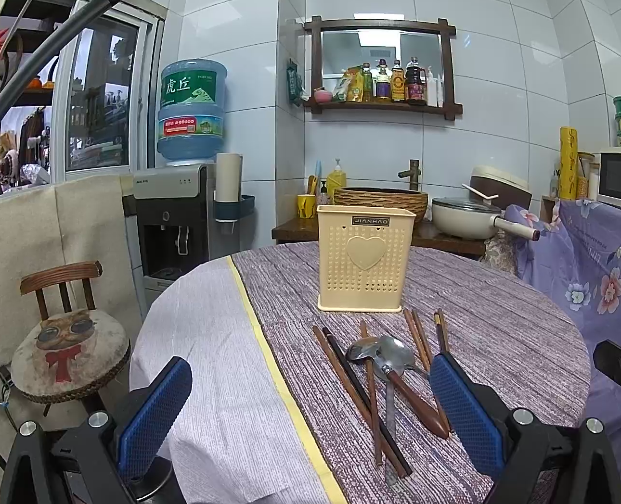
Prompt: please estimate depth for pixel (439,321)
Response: Looking through the camera, pixel (439,321) is about 15.8 inches away.

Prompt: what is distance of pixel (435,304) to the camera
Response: As far as I can tell, pixel (435,304) is 18.5 inches from the camera.

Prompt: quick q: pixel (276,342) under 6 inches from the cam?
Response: Nope

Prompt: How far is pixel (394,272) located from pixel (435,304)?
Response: Measured in 3D, the distance from pixel (394,272) to pixel (435,304) is 4.6 inches.

